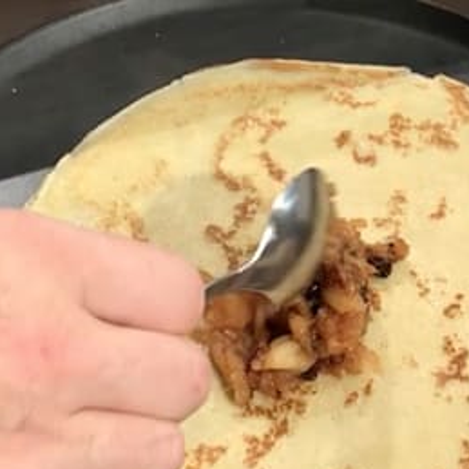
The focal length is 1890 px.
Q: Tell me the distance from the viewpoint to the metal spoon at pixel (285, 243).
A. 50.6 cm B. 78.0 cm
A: B
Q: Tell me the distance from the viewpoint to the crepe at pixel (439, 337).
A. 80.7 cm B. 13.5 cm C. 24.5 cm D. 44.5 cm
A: A
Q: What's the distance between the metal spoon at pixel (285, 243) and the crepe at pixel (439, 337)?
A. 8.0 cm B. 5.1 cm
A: A
